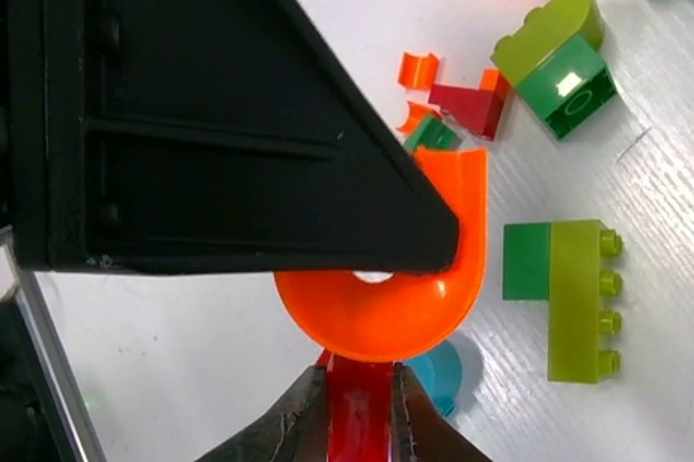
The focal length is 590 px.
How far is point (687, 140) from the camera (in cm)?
23.9
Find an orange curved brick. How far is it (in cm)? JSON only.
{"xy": [393, 319], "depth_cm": 13.8}
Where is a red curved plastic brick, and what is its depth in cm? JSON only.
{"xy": [360, 387], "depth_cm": 14.6}
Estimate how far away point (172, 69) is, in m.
0.102
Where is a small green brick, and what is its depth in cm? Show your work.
Pixel: (524, 240)
Edges: (526, 224), (526, 300)
Apparent size = 300 − 224 = 76 px
Real size ≈ 3.1 cm
Distance from the camera = focal length × real size / apparent size = 590 × 3.1 / 76 = 24.1 cm
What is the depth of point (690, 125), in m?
0.239
